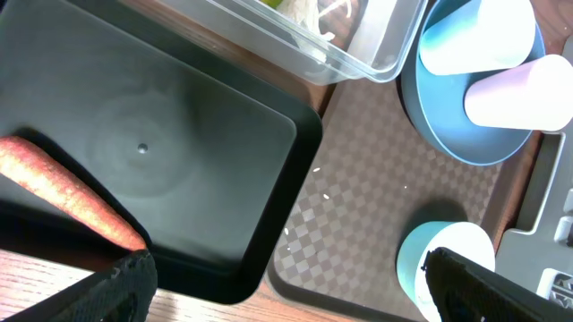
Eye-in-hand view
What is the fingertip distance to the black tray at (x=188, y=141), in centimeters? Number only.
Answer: 19.6
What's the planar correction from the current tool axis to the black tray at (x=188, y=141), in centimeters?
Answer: 9.0 left, 2.7 down
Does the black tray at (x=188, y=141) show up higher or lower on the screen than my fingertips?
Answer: higher
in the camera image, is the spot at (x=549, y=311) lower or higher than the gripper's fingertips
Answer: lower
